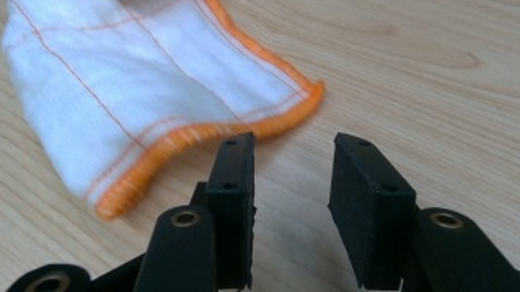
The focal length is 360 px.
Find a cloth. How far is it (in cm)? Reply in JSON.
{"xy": [145, 79], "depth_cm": 13.5}
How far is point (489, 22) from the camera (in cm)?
18.1
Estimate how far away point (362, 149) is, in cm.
9.3
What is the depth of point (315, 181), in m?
0.14
